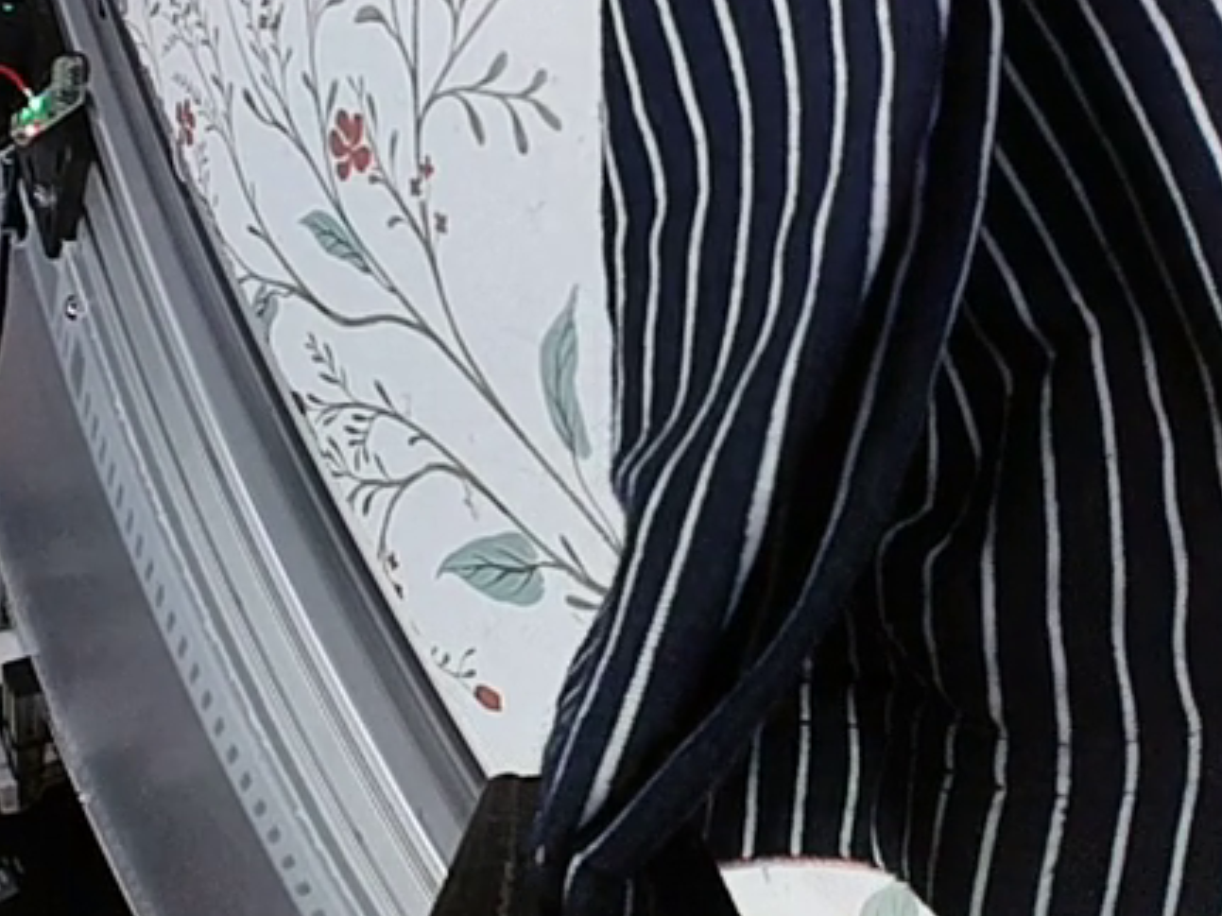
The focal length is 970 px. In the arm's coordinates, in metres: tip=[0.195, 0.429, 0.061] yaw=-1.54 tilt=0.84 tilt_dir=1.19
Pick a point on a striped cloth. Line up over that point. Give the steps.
Striped cloth: pixel (1041, 117)
Going straight down, the gripper lands at: (819, 659)
Offset right in the image ≈ 0.025 m
Offset up in the image ≈ 0.072 m
Image right, in the arm's axes = (cos(yaw), sin(yaw)) = (cos(-1.54), sin(-1.54)) = (0.031, -1.000)
Image up, in the arm's axes = (-sin(yaw), cos(yaw)) = (1.000, 0.031)
Move = offset right · image right + offset up · image up = 0.025 · (0.031, -1.000) + 0.072 · (1.000, 0.031) = (0.073, -0.023) m
Target = tip + move = (0.195, 0.429) + (0.073, -0.023) = (0.268, 0.406) m
Length of the move = √(0.073² + (-0.023)²) = 0.077 m
Lined up to begin with (within 0.02 m)? 0.077 ≥ 0.02, so no
